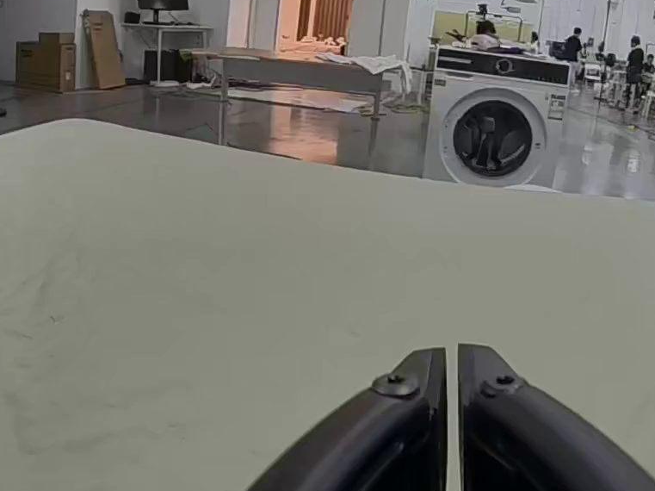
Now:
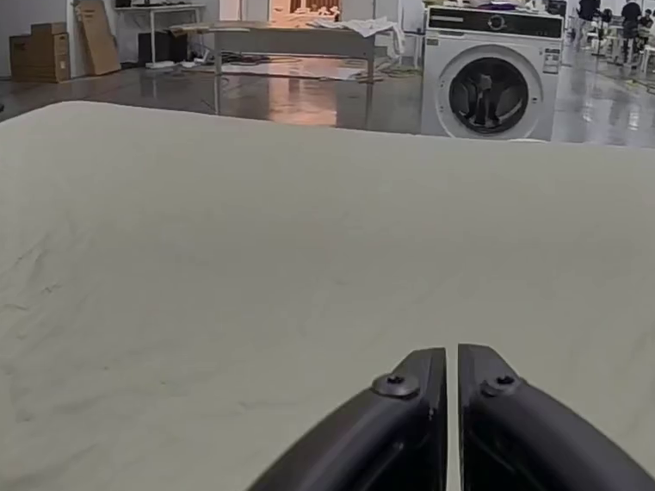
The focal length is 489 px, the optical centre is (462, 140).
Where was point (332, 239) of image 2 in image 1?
[340, 283]
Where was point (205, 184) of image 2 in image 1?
[212, 218]
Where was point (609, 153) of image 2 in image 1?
[609, 197]
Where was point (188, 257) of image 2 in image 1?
[194, 293]
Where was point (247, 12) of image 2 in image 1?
[254, 38]
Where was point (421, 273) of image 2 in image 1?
[429, 323]
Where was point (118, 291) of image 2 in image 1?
[123, 324]
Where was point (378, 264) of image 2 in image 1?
[386, 312]
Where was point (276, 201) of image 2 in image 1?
[284, 241]
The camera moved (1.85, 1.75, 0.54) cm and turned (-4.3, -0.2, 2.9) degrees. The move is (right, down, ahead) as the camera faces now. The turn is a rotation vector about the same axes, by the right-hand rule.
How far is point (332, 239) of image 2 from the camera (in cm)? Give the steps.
In image 1: (340, 283)
Lens distortion: too large to triangulate
Depth by eye ≈ 55.6 cm
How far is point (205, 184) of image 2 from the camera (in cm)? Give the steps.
In image 1: (212, 218)
Lens distortion: too large to triangulate
Depth by eye ≈ 65.9 cm
